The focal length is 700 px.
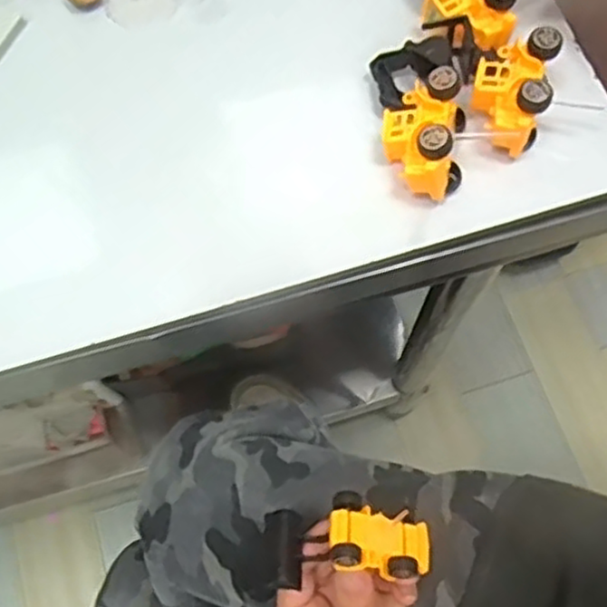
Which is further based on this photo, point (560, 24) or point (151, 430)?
point (151, 430)

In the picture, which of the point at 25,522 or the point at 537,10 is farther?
the point at 25,522

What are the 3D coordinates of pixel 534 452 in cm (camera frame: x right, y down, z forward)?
(34.7, 22.4, 105.0)

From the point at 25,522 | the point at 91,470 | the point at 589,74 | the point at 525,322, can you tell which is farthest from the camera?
the point at 525,322

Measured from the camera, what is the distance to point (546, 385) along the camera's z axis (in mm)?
1087

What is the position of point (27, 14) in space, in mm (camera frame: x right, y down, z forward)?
(-144, -151, 367)

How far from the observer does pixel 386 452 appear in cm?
108.0

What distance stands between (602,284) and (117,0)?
3.279 ft

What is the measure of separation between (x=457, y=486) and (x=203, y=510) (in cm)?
16.7

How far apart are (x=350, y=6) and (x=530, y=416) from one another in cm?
81.8

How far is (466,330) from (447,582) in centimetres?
69.4

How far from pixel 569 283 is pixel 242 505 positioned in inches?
35.17

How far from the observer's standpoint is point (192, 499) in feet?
1.42

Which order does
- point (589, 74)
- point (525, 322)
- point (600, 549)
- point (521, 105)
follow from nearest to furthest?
point (521, 105)
point (589, 74)
point (600, 549)
point (525, 322)

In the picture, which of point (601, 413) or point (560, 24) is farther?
point (601, 413)

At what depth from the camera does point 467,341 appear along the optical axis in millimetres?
1081

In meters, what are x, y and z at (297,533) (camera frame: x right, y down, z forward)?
(-0.003, 0.125, 0.380)

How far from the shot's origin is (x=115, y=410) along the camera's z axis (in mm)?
918

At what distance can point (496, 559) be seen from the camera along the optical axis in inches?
17.22

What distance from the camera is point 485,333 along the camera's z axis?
43.22 inches

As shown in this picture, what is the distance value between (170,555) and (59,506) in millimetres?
654

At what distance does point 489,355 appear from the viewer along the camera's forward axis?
1.08 meters

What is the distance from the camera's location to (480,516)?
1.472 feet
